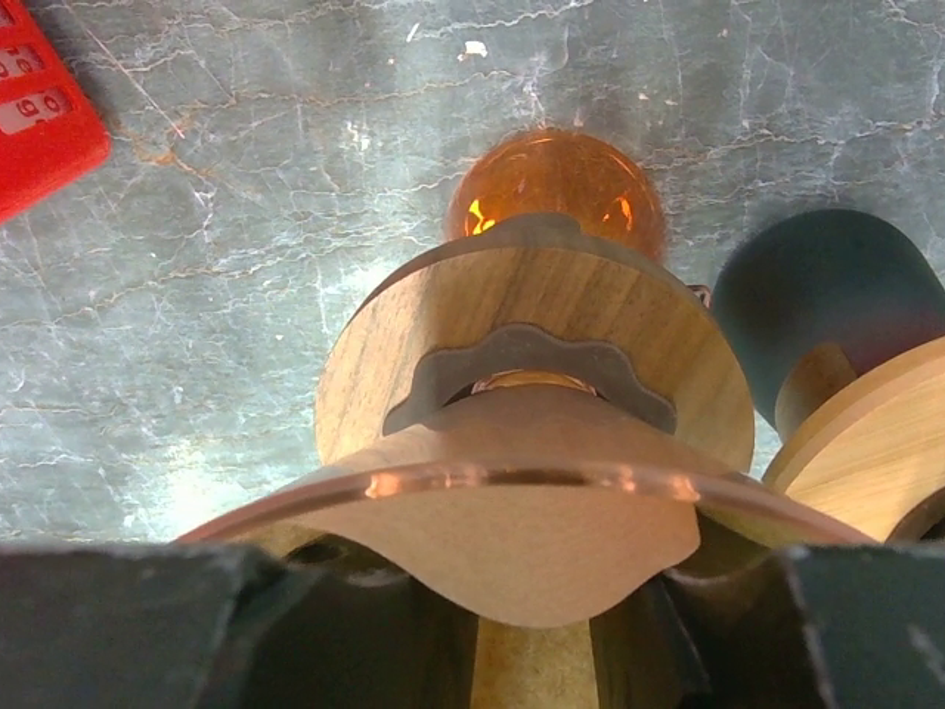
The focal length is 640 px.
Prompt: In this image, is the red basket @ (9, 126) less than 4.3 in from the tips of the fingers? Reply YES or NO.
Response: NO

